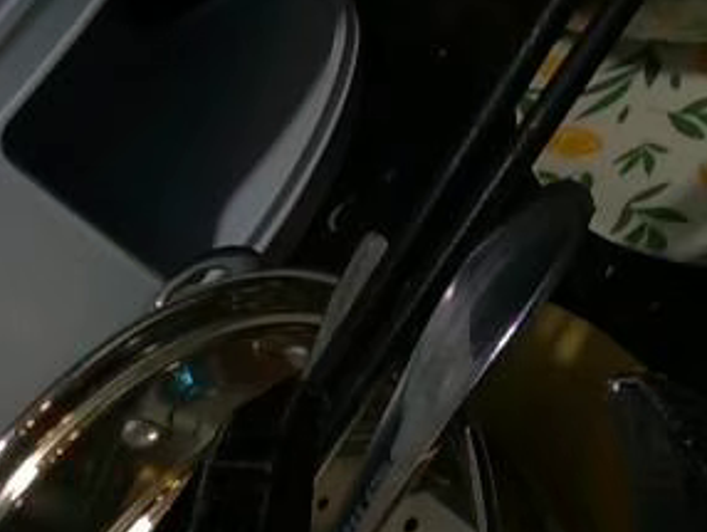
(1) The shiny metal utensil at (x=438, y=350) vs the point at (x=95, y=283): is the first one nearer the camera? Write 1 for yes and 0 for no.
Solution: 1
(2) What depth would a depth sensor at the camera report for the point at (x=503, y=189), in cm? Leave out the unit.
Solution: 13.9
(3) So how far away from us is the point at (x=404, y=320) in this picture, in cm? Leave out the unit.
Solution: 14.5
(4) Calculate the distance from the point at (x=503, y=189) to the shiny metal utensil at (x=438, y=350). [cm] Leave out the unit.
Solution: 2.4
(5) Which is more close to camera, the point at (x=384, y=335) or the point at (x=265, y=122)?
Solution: point at (x=384, y=335)
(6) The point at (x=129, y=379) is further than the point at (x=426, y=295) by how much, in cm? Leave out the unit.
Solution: 9.3
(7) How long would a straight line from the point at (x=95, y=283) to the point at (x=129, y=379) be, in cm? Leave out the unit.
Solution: 6.5
